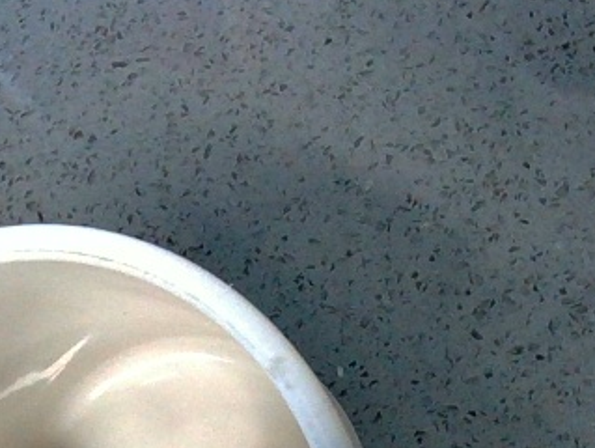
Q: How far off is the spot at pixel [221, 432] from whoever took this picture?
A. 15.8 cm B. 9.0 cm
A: A
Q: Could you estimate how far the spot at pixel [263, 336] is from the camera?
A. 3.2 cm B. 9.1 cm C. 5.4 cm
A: B
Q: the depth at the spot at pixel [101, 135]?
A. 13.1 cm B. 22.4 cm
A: B
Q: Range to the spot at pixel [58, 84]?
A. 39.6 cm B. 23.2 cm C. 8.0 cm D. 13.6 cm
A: B
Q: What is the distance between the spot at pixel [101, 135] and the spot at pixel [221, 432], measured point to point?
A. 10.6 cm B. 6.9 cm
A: A
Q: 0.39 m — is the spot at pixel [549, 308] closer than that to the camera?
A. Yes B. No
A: A
